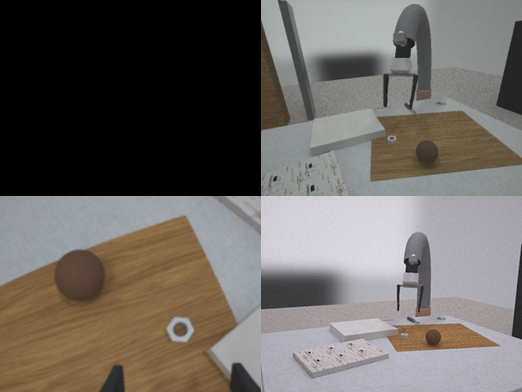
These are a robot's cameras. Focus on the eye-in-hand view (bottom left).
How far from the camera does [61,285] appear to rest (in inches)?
10.64

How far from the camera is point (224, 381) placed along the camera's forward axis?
265mm

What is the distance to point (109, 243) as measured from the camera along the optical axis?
13.05 inches

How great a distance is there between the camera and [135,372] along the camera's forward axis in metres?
0.280

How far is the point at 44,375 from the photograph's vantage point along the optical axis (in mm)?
291

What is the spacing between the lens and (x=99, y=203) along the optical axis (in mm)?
354

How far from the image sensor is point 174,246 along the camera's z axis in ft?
1.049

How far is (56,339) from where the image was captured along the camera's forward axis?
0.991 ft
